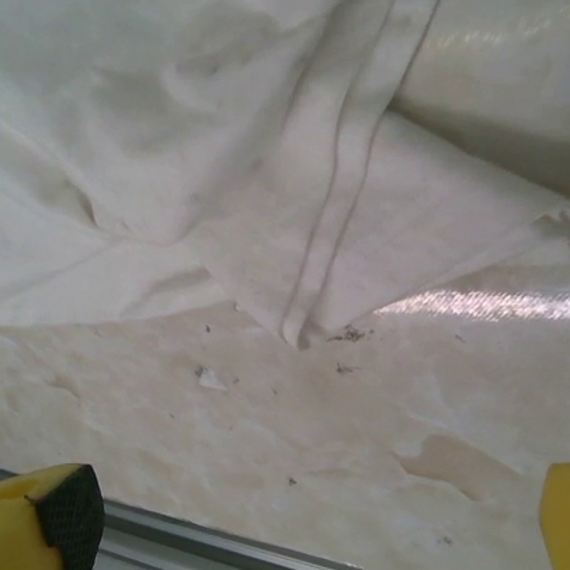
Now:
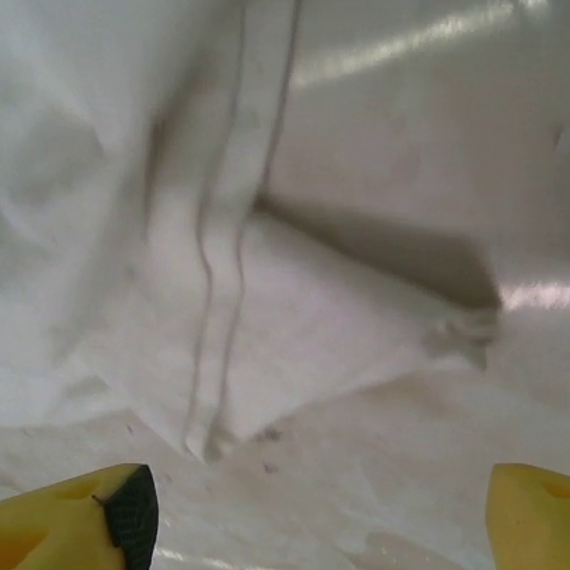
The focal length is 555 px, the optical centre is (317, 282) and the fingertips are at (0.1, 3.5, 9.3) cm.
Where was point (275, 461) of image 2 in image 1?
[350, 362]
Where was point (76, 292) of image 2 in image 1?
[231, 157]
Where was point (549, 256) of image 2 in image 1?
out of view
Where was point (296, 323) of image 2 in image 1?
[412, 212]
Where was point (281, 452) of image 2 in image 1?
[358, 353]
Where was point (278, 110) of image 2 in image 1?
[429, 20]
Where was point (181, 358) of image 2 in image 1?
[293, 244]
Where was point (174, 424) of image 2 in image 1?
[275, 309]
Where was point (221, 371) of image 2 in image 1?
[329, 258]
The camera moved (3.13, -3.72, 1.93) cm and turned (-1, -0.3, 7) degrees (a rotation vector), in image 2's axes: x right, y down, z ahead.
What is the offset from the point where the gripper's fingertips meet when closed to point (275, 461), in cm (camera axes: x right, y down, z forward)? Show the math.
Same point in image 1: (350, 362)
Lens distortion: small
Corrected for the turn = (350, 362) rotated by (1, 0.3, -7) degrees = (362, 347)
Shift in y = 347 - 461 = -114 px
Pixels from centre = 347 - 282 = 65 px
Depth = (focal length · move down - pixels from centre · move ahead) / shift = (555 · (-3.72) - 65 · 1.93) / (-114) = (-2064.6 - 125.45) / (-114) = -2190.05 / (-114) = 19.2 cm
Right of the camera = (x - centre x) · depth / focal length = (275 - 317) · 19.2 / 555 = -1.5 cm
Down from the camera = (y - centre y) · depth / focal length = (461 - 282) · 19.2 / 555 = 6.2 cm
From the fingertips = (right, down, depth) - fingertips = (-1.5, 6.2, 19.2) - (0.1, 3.5, 9.3) = (-1.6, 2.7, 9.9) cm
Between the fingers? no
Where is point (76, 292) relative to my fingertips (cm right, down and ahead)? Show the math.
Same point in image 1: (231, 157)
Lens distortion: small
Corrected for the turn = (231, 157) rotated by (1, 0.3, -7) degrees = (218, 158)
Shift in x = 218 - 76 = 142 px
Pixels from centre = 218 - 317 = -99 px
Depth = (focal length · move right - pixels from centre · move ahead) / shift = (555 · 3.13 - (-99) · 1.93) / 142 = (1737.15 - (-191.07)) / 142 = 1928.22 / 142 = 13.6 cm
Right of the camera = (x - centre x) · depth / focal length = (76 - 317) · 13.6 / 555 = -5.9 cm
Down from the camera = (y - centre y) · depth / focal length = (292 - 282) · 13.6 / 555 = 0.2 cm
From the fingertips = (right, down, depth) - fingertips = (-5.9, 0.2, 13.6) - (0.1, 3.5, 9.3) = (-6.0, -3.3, 4.3) cm
Between the fingers? no
